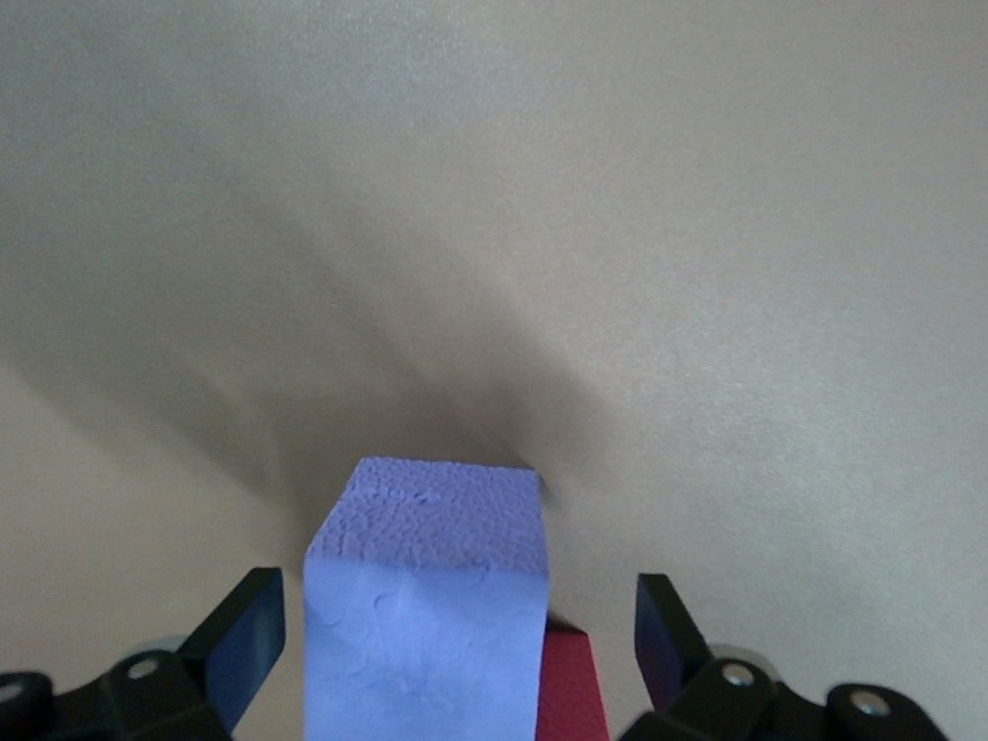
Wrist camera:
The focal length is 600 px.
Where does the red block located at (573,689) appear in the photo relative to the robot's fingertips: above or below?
below
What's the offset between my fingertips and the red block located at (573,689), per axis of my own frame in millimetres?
right by 33, down by 34, forward by 13
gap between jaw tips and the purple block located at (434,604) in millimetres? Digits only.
28
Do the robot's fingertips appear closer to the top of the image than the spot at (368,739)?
yes
